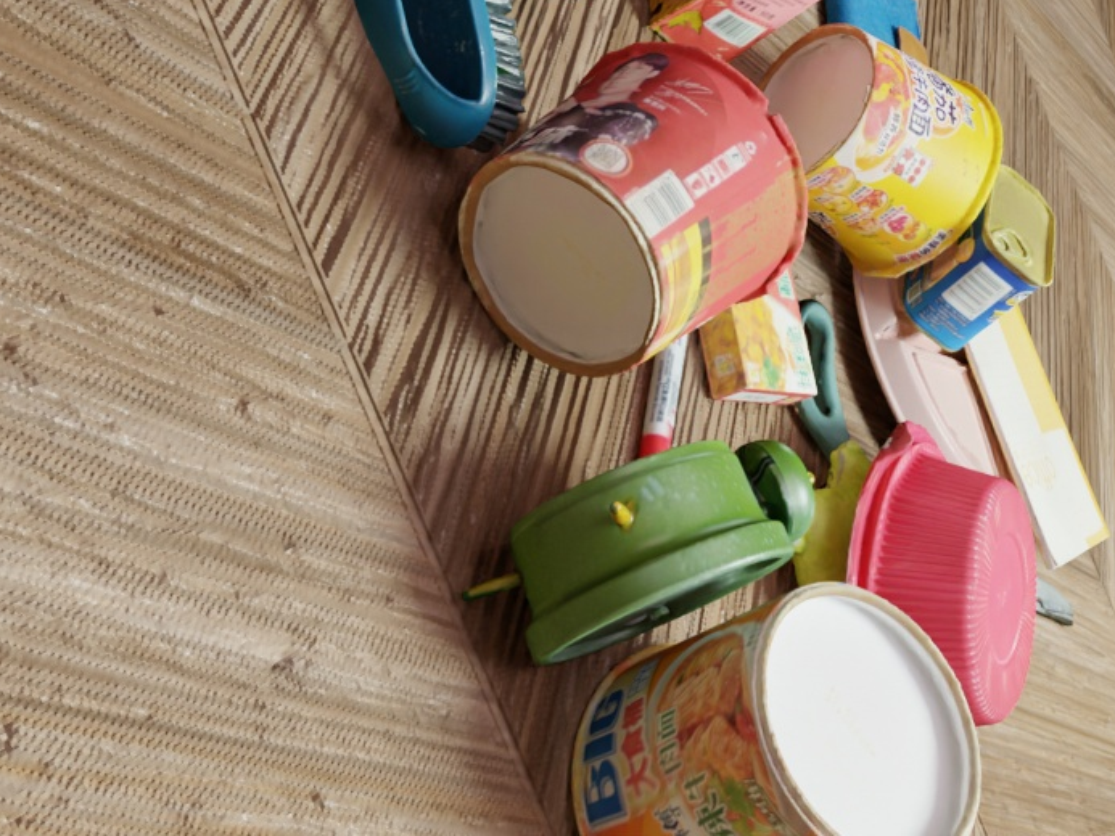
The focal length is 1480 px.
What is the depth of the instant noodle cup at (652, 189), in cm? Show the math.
Edges: (500, 330), (763, 92)
Real size ~ 16.2 cm
Size in pixels = sqrt((763 - 500)**2 + (330 - 92)**2) = 355 px
Distance from the camera = focal length * real size / size in pixels = 1480 * 16.2 / 355 = 67.5 cm
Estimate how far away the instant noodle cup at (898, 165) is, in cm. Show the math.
Edges: (789, 47), (963, 234)
Real size ~ 16.0 cm
Size in pixels = sqrt((963 - 789)**2 + (234 - 47)**2) = 255 px
Distance from the camera = focal length * real size / size in pixels = 1480 * 16.0 / 255 = 92.9 cm
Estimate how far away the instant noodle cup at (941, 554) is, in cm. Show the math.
Edges: (863, 482), (1030, 666)
Real size ~ 14.1 cm
Size in pixels = sqrt((1030 - 863)**2 + (666 - 482)**2) = 248 px
Distance from the camera = focal length * real size / size in pixels = 1480 * 14.1 / 248 = 84.1 cm
